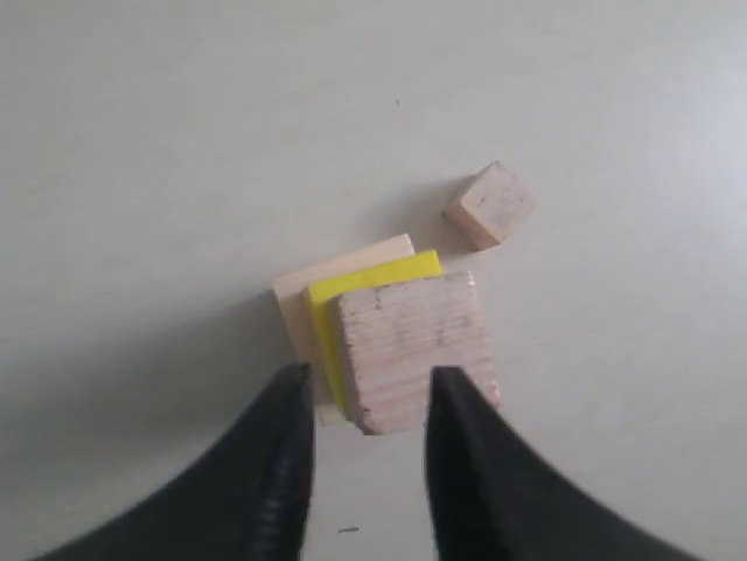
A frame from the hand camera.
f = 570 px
What's the grasp width for the small tan cube seen at (491, 207)?
5cm
